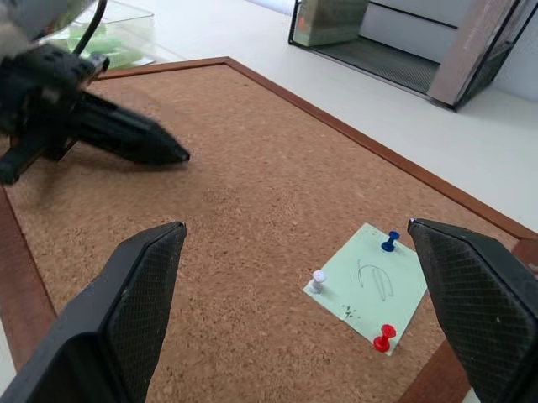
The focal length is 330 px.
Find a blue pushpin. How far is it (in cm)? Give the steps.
Pixel: (391, 242)
Edge pixels: (385, 250), (397, 231)
Span in the image = sqrt((397 - 385)^2 + (250 - 231)^2) = 22 px
True span: about 1.3 cm
Depth = focal length * true span / span in the image = 330 * 1.3 / 22 = 19.5 cm
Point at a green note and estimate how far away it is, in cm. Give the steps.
Pixel: (367, 285)
Edge pixels: (334, 254), (415, 313)
Span in the image = sqrt((415 - 334)^2 + (313 - 254)^2) = 100 px
True span: about 5.0 cm
Depth = focal length * true span / span in the image = 330 * 5.0 / 100 = 16.5 cm
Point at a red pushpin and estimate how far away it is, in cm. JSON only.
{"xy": [384, 337], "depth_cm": 14.6}
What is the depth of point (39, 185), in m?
0.199
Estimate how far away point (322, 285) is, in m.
0.171
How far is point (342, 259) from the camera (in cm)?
18.6
